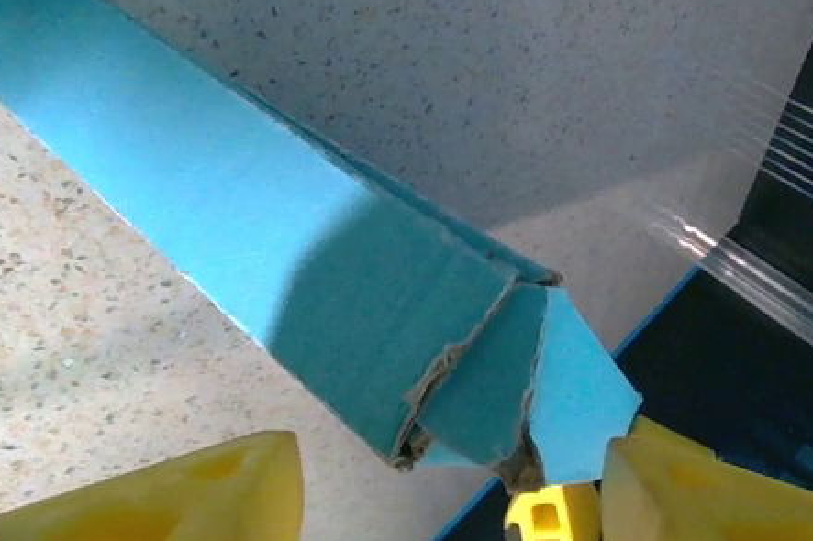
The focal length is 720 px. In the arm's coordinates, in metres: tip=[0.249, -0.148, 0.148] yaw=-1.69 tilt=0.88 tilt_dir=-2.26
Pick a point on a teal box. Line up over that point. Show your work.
Teal box: pixel (439, 342)
Going straight down, the gripper lands at: (1, 21)
Error right in the picture ≈ 0.007 m
Error up in the picture ≈ 0.015 m (measured in the arm's xy plane; from this camera angle, the point appears below the landing spot)
Picture right, in the arm's axes = (cos(yaw), sin(yaw)) = (cos(-1.69), sin(-1.69)) = (-0.119, -0.993)
Picture up, in the arm's axes = (-sin(yaw), cos(yaw)) = (0.993, -0.119)
Move = error right × picture right + error up × picture up = 0.007 × (-0.119, -0.993) + 0.015 × (0.993, -0.119) = (0.014, -0.009) m
Goal = tip + move = (0.249, -0.148) + (0.014, -0.009) = (0.263, -0.157) m
Length of the move = √(0.014² + (-0.009)²) = 0.017 m
Lined up before the move (within 0.02 m)? 0.017 < 0.02, so yes
